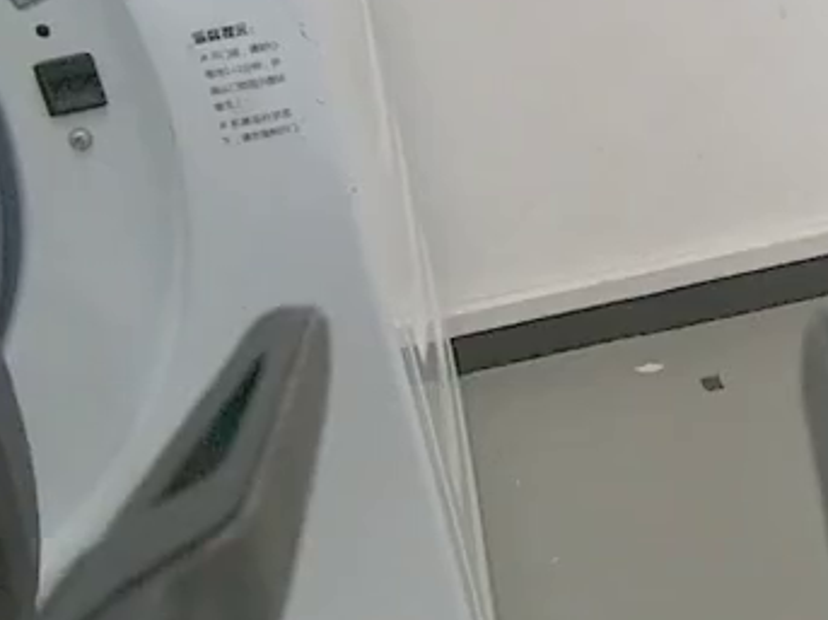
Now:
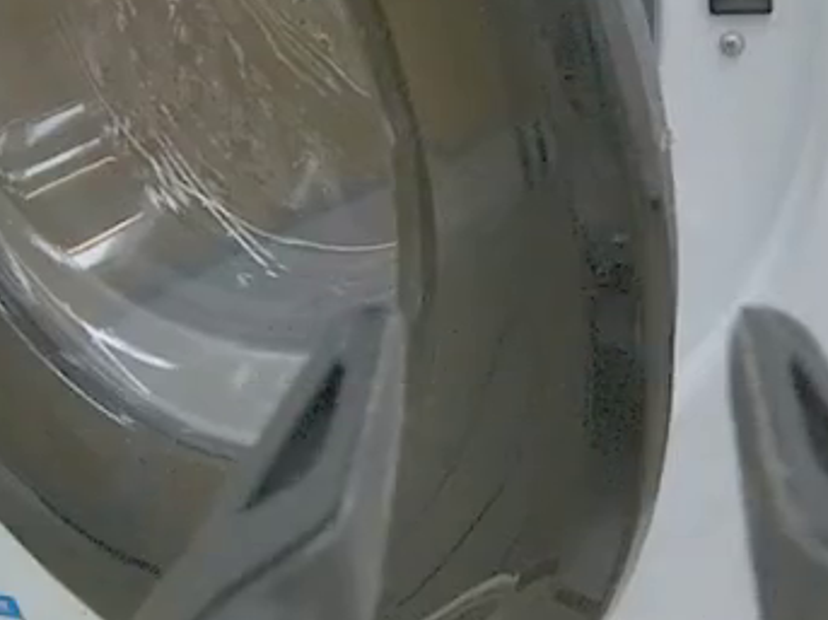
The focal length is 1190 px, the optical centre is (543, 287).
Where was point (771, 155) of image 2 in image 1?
[147, 229]
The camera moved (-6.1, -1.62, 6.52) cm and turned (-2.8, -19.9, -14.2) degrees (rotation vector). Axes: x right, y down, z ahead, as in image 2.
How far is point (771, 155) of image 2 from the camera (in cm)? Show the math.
In image 1: (147, 229)
Lens distortion: small
Without the rotation = (147, 229) rotated by (2.8, 19.9, 14.2) degrees = (601, 133)
Parallax in x = 601 - 771 = -170 px
Pixels from centre = 601 - 543 = 58 px
Depth = (focal length * move right - pixels from centre * move ahead) / parallax = (1190 * (-6.1) - 58 * 6.52) / (-170) = (-7259 - 378.16) / (-170) = -7637.16 / (-170) = 44.9 cm
